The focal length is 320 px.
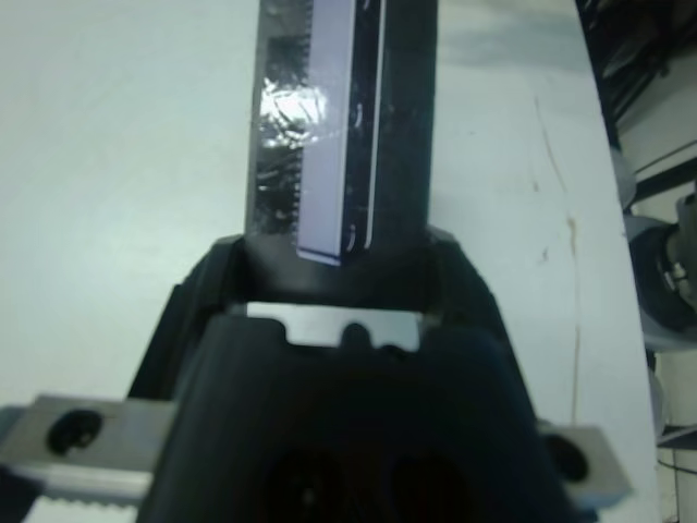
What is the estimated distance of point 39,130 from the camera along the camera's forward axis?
0.214 m

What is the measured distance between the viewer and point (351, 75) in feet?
0.309

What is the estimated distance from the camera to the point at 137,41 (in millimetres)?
244

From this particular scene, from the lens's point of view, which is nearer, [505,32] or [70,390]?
[70,390]

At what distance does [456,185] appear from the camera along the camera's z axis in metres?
0.218

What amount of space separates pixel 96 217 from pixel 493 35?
0.324 m

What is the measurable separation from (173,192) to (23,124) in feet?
0.410

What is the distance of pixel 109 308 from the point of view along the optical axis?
0.589ft

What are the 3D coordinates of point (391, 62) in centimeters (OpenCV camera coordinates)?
(1.8, -6.0, 9.6)

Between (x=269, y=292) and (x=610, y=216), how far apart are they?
251 millimetres

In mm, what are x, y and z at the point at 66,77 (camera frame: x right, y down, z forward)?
(-194, -136, 229)

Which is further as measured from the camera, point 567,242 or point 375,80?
point 567,242

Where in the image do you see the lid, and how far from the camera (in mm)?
[339, 121], 95 mm

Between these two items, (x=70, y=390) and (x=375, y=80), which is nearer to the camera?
(x=375, y=80)

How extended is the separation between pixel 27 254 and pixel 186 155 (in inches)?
4.32

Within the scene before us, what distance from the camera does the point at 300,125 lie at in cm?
9.7

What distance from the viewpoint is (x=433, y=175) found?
219 millimetres

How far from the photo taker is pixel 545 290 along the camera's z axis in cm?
20.3
